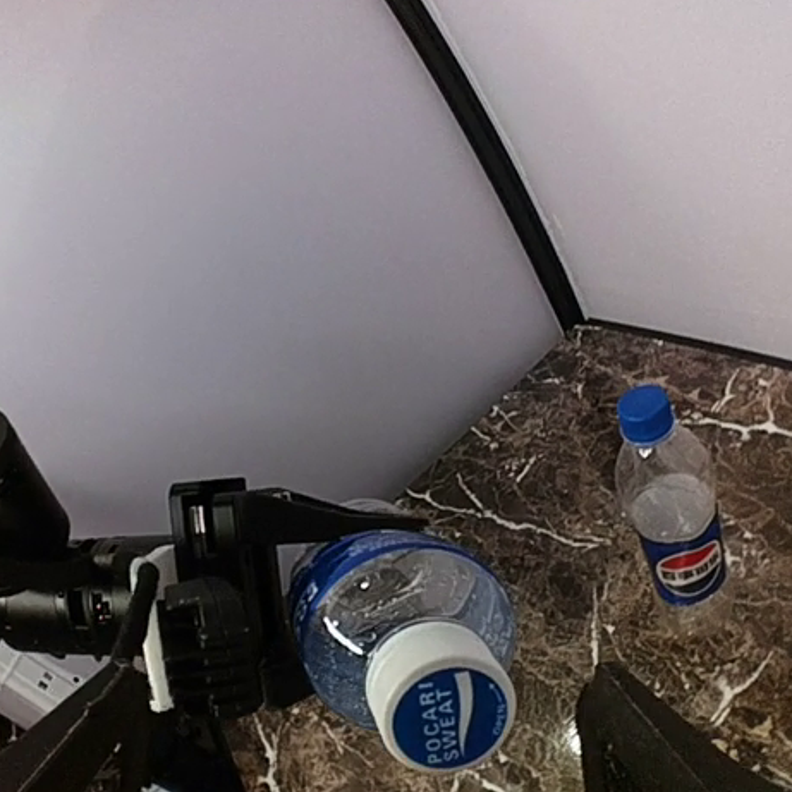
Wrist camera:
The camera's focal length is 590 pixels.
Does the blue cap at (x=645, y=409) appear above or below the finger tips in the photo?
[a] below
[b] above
[b] above
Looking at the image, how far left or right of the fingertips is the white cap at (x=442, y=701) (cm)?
Right by 1.6 cm
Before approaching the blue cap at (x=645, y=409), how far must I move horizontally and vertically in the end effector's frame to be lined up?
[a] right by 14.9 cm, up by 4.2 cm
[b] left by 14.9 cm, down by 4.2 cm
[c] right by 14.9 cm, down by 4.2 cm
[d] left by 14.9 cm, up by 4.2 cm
[c] right by 14.9 cm, down by 4.2 cm
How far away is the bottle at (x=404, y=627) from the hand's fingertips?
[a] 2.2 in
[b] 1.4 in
[b] 1.4 in
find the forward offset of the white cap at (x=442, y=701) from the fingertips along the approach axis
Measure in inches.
0.4 in
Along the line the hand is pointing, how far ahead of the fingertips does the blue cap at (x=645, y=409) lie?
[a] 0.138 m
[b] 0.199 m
[b] 0.199 m
